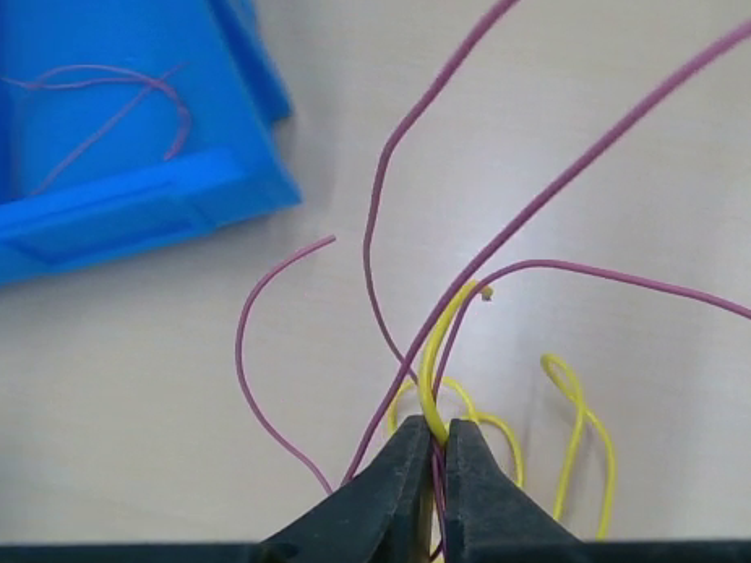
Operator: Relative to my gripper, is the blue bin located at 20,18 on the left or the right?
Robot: Left
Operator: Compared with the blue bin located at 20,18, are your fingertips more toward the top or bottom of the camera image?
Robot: Bottom
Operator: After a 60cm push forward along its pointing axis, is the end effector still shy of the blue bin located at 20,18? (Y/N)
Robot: N
